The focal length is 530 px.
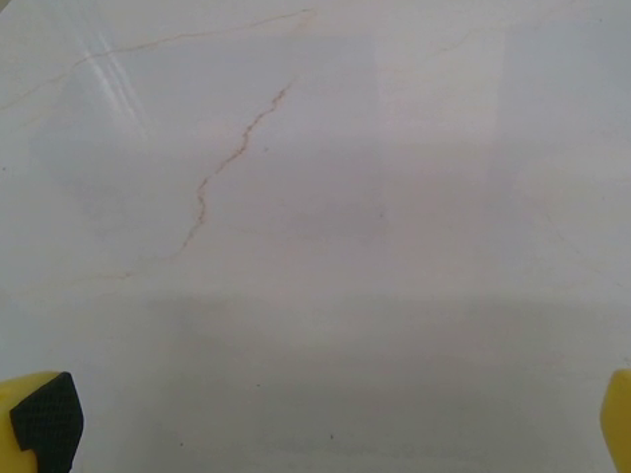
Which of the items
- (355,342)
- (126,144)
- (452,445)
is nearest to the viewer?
(452,445)

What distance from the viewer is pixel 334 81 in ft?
0.793

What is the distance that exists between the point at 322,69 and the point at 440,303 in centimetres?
13.5

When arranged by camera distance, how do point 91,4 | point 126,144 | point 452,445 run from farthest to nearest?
point 91,4 → point 126,144 → point 452,445

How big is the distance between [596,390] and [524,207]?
2.60 inches

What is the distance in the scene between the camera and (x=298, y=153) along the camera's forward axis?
217 millimetres

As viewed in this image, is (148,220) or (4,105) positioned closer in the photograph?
(148,220)

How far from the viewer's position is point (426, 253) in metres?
0.180

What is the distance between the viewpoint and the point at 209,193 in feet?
0.696

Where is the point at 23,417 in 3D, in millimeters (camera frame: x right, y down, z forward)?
(-44, 27, 83)

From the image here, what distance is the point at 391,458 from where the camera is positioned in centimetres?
14.4

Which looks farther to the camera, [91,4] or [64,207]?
[91,4]

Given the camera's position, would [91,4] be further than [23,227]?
Yes

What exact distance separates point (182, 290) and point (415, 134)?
110 millimetres

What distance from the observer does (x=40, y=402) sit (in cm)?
8.7

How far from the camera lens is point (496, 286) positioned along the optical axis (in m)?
0.169

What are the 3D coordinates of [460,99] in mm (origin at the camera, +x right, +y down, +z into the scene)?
(62, -59, 222)

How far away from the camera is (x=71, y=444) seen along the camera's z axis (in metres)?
0.097

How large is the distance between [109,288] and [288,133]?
0.095 m

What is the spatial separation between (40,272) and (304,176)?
0.349ft

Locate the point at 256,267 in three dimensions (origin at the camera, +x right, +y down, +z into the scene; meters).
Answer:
(-0.021, 0.011, 0.188)

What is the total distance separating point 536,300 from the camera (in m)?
0.163

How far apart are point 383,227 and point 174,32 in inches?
7.12
